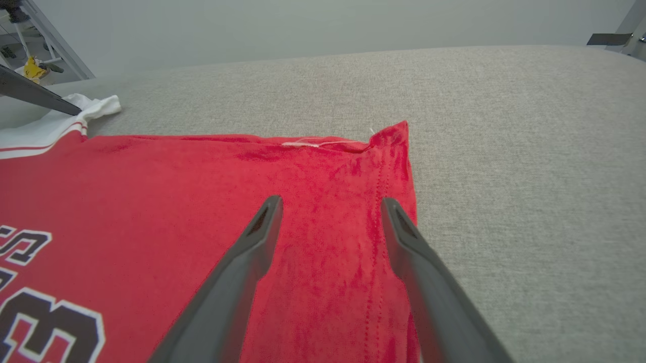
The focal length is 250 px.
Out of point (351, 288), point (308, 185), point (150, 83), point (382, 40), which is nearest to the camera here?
point (351, 288)

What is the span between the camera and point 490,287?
11.4 centimetres

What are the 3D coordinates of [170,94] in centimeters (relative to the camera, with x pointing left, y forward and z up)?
(16.8, 27.1, 9.7)

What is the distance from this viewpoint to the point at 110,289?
0.132 metres

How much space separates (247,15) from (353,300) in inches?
21.62

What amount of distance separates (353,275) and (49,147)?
29.9cm

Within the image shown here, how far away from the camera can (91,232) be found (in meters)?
0.156

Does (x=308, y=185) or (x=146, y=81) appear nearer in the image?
(x=308, y=185)

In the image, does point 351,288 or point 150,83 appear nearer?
point 351,288

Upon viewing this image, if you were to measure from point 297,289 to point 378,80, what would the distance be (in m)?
0.204

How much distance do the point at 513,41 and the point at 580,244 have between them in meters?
0.478

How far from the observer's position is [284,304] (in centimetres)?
11.7

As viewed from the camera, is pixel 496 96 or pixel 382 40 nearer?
pixel 496 96

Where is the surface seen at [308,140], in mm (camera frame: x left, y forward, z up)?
(10, 183, 29)

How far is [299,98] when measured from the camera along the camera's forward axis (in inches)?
9.11

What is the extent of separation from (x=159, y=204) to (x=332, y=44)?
1.494 ft

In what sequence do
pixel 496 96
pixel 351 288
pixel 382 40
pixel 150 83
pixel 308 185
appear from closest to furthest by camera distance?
pixel 351 288
pixel 308 185
pixel 496 96
pixel 150 83
pixel 382 40

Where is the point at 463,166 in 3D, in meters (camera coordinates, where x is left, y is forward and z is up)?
(-0.092, 0.159, 0.009)

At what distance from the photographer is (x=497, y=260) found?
0.121 meters

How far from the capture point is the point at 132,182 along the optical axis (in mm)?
181

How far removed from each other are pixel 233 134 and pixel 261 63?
0.149 m

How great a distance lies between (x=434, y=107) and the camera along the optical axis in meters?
0.200

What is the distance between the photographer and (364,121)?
198 mm
